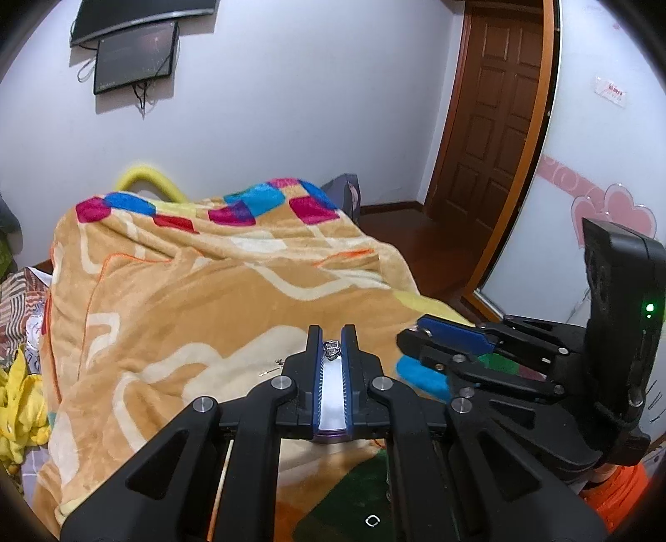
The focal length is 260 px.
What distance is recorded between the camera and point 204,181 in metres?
1.169

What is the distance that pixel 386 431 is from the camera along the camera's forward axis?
0.065 metres

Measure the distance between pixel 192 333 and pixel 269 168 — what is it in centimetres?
127.6

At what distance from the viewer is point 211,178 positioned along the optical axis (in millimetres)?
1182

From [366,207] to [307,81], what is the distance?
1.048 metres

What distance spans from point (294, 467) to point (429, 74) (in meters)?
2.169

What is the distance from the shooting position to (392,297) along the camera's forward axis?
368 mm

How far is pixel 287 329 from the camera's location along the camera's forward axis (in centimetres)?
28.2

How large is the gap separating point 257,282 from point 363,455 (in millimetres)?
236

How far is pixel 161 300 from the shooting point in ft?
0.846

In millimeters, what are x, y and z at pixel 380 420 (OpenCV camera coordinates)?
(14, 45, 66)

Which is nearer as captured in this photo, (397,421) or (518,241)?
(397,421)

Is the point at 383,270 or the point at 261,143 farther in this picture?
the point at 261,143

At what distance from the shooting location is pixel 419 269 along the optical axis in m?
1.466

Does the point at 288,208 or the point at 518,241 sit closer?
the point at 288,208

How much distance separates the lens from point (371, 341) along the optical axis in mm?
291

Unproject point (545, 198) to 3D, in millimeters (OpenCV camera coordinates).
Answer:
(889, -294, 768)

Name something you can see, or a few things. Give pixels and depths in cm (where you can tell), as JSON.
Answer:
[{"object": "wooden door", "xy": [495, 104], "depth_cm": 123.7}, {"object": "open purple-rimmed tin", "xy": [332, 411]}, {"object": "orange patterned blanket", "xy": [187, 292], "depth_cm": 27.3}, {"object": "small pin", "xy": [273, 367], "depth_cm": 25.1}, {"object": "small silver ring", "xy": [332, 349]}]
